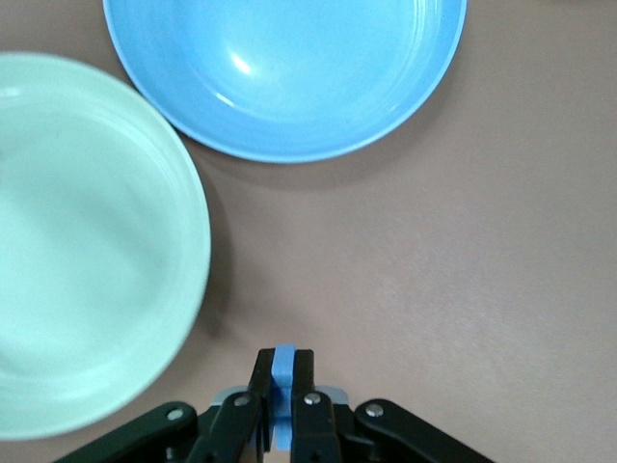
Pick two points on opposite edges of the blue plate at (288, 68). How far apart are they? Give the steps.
Real size ≈ 16.7 cm
Edge pixels: (132, 81), (440, 81)
Size in pixels = 440 - 132 = 308 px
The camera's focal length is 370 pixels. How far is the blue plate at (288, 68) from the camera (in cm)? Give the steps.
Depth = focal length * real size / size in pixels = 370 * 16.7 / 308 = 20.1 cm
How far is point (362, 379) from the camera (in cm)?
22.3
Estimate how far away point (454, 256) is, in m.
0.227
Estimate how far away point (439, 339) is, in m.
0.225
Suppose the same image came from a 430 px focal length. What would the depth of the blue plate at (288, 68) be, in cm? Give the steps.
Depth = focal length * real size / size in pixels = 430 * 16.7 / 308 = 23.3 cm
